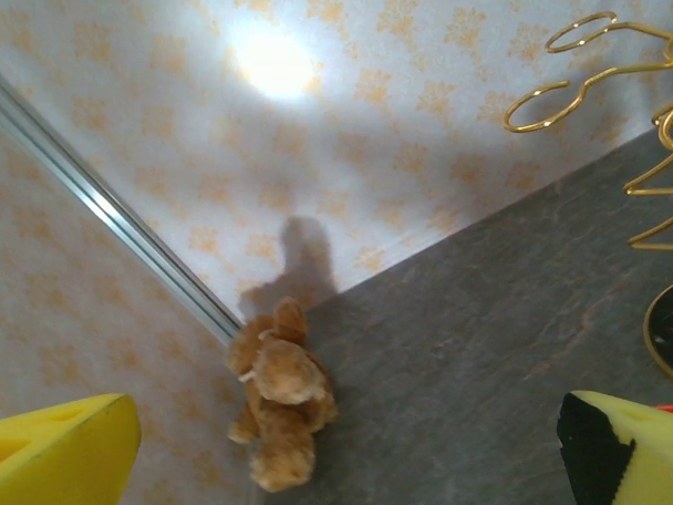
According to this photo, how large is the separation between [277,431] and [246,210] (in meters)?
0.350

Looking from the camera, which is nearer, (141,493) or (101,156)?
(141,493)

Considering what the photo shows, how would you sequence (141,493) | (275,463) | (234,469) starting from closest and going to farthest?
(275,463) < (141,493) < (234,469)

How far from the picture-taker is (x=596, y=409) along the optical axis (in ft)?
0.257

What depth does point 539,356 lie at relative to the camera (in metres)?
0.492

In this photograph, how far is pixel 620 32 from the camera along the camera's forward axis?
60.3cm

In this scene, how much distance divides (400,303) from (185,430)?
14.33 inches

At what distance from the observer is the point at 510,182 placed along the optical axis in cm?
70.7

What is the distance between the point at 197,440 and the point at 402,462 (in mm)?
303

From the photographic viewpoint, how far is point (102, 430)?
0.085 metres

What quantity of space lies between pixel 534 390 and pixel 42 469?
487mm

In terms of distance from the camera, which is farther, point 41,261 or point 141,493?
point 41,261

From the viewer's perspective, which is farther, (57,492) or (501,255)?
(501,255)

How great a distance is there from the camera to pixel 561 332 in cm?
49.9

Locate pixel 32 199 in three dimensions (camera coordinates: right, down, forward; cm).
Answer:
(-39.6, -6.9, 56.3)

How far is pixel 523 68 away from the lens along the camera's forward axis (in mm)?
618

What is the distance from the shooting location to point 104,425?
8.6 cm

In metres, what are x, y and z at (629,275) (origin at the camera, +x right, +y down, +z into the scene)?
(0.344, 0.027, 0.507)

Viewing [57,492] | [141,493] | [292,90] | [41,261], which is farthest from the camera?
[292,90]

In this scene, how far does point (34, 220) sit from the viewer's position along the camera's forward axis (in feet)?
1.801

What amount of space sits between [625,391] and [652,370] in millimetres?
33

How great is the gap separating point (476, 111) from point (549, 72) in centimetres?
11.3

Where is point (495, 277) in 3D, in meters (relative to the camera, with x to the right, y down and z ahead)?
(0.226, 0.036, 0.620)
